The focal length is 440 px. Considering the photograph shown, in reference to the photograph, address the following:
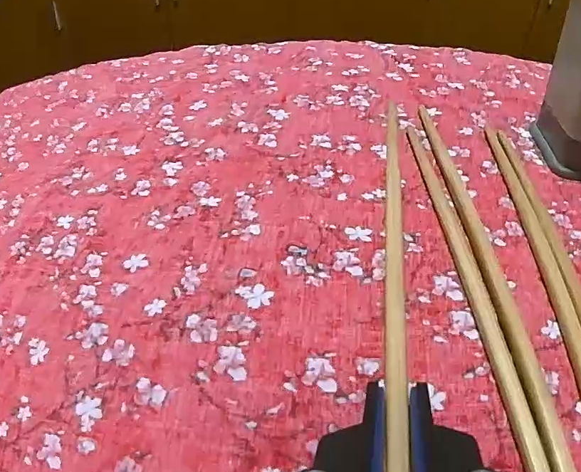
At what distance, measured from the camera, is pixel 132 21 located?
124.0cm

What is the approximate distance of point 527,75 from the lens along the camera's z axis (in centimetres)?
29.5

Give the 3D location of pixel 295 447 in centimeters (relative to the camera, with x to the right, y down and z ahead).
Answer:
(-0.1, 6.1, 11.7)

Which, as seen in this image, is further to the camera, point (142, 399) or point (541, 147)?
point (541, 147)

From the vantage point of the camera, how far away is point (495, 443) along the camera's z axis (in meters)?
0.110

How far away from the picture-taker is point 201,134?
0.248 metres

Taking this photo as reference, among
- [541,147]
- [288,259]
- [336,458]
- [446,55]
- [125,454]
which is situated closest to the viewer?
[336,458]

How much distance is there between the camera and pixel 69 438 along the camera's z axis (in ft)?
0.407

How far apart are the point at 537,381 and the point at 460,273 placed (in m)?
0.052

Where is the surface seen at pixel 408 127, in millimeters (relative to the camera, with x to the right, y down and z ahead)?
(63, -62, 233)

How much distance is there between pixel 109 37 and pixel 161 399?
57.96 inches

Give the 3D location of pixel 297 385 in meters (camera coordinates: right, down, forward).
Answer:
(0.001, 0.046, 0.132)

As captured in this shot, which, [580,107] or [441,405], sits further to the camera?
[580,107]

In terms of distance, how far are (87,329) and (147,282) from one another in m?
0.031

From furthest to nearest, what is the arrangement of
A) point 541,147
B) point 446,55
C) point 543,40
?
point 543,40, point 446,55, point 541,147

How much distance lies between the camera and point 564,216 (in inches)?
6.98

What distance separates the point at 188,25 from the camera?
126.1 cm

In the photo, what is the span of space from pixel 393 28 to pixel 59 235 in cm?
128.4

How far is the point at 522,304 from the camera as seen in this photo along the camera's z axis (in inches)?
5.70

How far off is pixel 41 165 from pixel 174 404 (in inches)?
7.92

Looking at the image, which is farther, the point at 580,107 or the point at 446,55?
the point at 446,55

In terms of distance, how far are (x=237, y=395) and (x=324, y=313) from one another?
0.138 ft

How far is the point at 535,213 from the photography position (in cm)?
17.5
